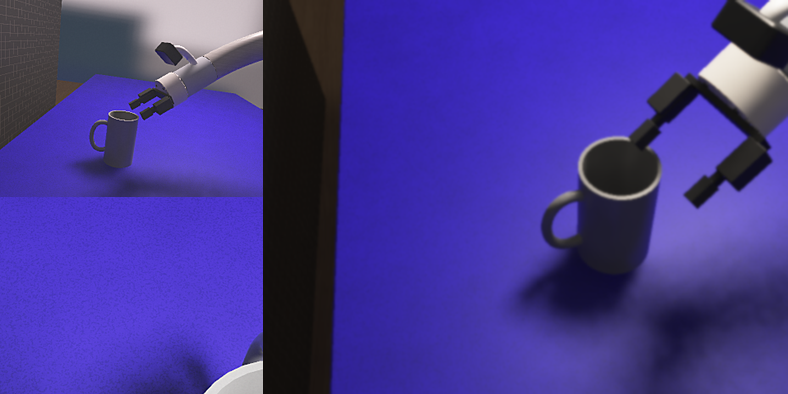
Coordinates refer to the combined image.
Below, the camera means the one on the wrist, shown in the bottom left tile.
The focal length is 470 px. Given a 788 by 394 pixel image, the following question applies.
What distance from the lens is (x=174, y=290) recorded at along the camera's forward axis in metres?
0.319

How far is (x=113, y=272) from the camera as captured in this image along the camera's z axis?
1.074ft

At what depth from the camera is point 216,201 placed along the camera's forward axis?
0.377 metres

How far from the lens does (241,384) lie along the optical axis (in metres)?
0.160

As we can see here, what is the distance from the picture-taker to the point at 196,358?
28.5 cm

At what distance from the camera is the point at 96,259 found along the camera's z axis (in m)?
0.335
